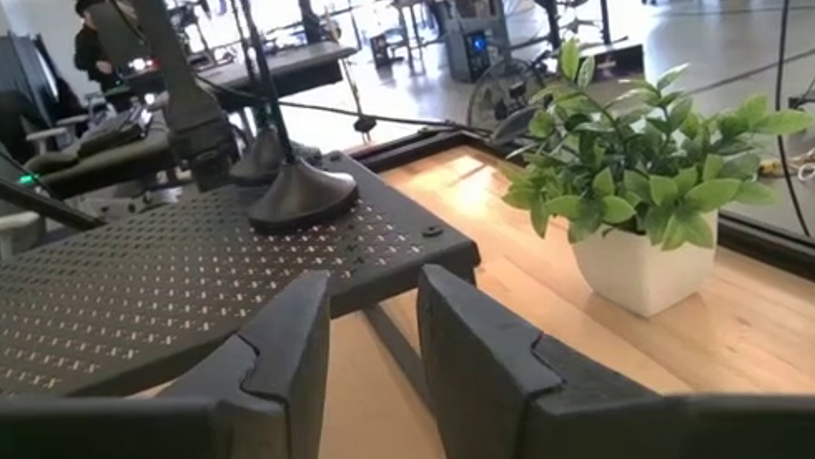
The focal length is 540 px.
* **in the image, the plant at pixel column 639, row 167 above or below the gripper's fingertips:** above
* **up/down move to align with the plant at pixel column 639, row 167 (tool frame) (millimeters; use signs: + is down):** 41
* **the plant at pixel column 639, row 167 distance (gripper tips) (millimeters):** 281
